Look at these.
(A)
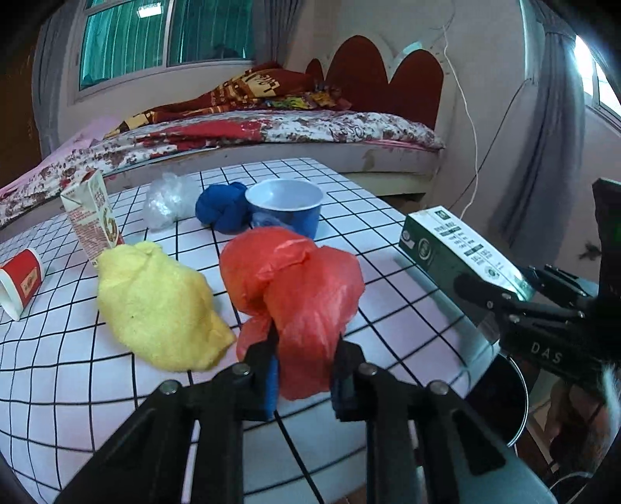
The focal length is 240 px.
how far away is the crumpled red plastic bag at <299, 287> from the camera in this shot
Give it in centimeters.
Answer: The crumpled red plastic bag at <299, 287> sits about 9.8 cm away.
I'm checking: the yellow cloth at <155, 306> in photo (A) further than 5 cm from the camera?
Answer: Yep.
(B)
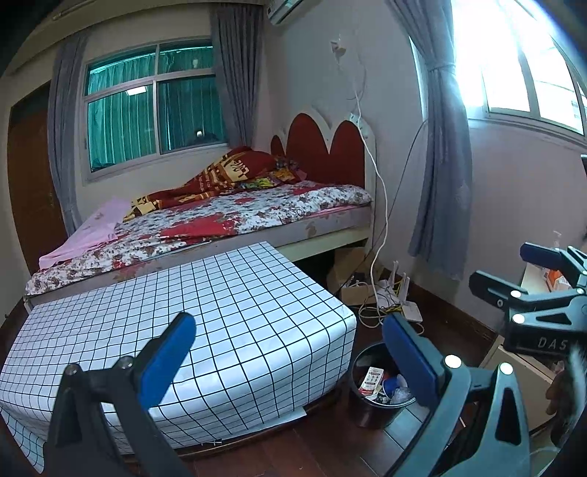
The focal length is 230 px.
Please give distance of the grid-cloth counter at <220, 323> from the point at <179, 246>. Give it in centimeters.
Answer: Around 46.2 cm.
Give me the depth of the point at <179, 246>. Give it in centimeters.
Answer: It's roughly 80.4 cm from the lens.
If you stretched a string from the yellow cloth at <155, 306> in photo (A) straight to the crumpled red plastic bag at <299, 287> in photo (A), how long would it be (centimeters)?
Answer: My estimate is 9.6 cm.
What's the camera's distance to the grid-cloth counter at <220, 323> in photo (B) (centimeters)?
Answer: 47.5 cm.
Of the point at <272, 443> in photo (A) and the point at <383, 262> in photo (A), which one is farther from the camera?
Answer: I'd go with the point at <383, 262> in photo (A).
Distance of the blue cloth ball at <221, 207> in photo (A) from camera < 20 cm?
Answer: Nope.
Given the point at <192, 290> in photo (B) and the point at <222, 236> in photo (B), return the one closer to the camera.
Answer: The point at <192, 290> in photo (B) is closer.
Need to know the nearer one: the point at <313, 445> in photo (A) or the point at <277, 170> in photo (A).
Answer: Going with the point at <313, 445> in photo (A).
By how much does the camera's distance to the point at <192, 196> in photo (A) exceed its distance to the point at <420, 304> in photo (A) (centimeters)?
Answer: About 8.8 cm.
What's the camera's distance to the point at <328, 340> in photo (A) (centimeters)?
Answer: Looks like 8.8 cm.
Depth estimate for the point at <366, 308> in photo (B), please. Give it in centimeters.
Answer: About 108.5 cm from the camera.
